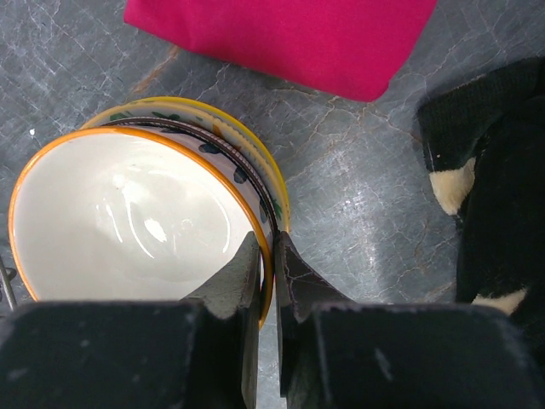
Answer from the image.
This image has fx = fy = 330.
[request] Could you check if point x=408, y=318 is closer to the camera than 70 mm? (yes/no)
[reply] yes
[request] What distance separates point x=77, y=157 from the camera? A rough figure will do. Tell me briefly.
[reply] 135 mm or so.
[request] Please tell me the depth of point x=434, y=340 as seen from the camera. A rough figure will do. Tell me briefly.
[reply] I'd say 32 mm.
[request] How far is point x=14, y=69 from where the picture was taken? A rough figure will do. Tell me briefly.
[reply] 213 mm.
